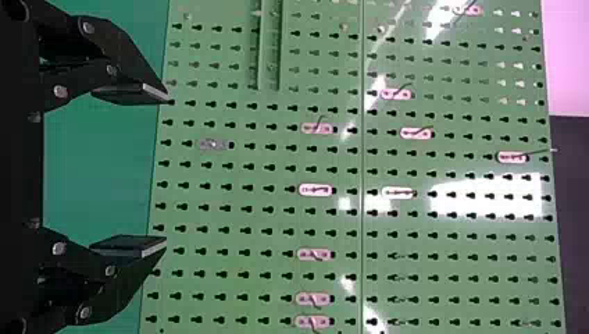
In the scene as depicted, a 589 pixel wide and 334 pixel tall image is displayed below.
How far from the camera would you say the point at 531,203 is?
826 mm

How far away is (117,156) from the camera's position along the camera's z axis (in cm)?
78.2

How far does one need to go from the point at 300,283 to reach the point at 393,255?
0.259m

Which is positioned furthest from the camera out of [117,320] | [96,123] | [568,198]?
[568,198]

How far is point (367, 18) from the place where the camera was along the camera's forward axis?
0.866 metres

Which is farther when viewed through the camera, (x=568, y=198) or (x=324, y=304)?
(x=568, y=198)

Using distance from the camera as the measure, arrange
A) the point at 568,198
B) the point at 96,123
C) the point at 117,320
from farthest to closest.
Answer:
the point at 568,198
the point at 96,123
the point at 117,320

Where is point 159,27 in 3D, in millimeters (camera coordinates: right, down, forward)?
(-375, -395, 830)

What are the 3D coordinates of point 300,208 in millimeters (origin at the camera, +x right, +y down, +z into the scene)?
(19, 103, 794)

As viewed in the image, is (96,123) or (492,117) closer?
(96,123)

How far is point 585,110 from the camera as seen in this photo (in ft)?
3.159

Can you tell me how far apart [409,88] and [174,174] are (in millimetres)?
690

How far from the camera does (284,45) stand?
83.6cm

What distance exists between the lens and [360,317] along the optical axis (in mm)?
768

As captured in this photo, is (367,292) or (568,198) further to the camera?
(568,198)

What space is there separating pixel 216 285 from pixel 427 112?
73.9 centimetres

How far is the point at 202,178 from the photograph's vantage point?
79.1cm

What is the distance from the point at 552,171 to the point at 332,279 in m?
0.694

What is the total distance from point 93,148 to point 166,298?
433 mm

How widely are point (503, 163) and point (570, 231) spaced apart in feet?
1.092

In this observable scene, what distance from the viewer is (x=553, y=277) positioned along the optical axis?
808 millimetres

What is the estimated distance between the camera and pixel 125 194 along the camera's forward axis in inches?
30.58

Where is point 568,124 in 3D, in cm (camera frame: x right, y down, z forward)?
(85.8, -13.8, 92.7)
